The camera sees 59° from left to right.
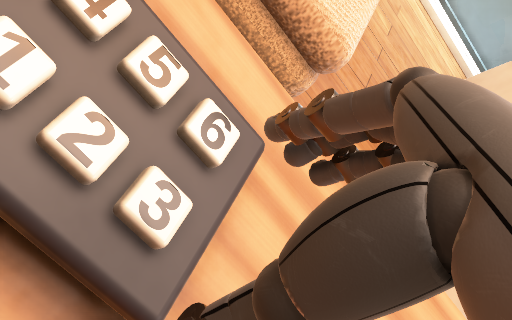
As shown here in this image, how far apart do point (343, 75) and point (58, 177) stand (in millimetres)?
1892

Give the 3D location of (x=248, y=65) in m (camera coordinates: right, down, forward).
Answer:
(-0.006, -0.082, 0.389)

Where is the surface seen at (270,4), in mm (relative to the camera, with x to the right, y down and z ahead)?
(28, -297, 859)

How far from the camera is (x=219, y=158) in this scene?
276mm

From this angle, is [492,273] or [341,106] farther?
[341,106]

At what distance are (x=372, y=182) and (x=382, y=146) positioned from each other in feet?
0.292

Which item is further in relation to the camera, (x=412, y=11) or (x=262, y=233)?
(x=412, y=11)

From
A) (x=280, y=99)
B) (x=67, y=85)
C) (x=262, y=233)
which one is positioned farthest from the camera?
(x=280, y=99)

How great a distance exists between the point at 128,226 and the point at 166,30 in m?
0.132

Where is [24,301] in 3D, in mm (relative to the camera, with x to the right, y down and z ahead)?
(-114, 70, 221)

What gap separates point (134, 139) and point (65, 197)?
5.2cm

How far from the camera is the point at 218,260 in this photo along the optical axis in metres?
0.309

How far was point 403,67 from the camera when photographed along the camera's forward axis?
2480 millimetres

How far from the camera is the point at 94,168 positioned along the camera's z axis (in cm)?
21.8

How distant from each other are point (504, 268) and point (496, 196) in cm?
1.2

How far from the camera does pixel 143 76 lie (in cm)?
25.4

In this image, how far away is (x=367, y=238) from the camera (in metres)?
0.079

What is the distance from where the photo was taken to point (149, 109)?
0.865ft

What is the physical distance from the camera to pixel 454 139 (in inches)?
3.30

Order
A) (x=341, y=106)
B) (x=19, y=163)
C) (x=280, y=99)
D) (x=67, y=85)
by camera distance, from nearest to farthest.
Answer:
(x=341, y=106), (x=19, y=163), (x=67, y=85), (x=280, y=99)

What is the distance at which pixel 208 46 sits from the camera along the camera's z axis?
361 mm

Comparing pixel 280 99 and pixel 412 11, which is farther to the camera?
pixel 412 11

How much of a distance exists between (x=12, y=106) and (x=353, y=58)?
2.040 m
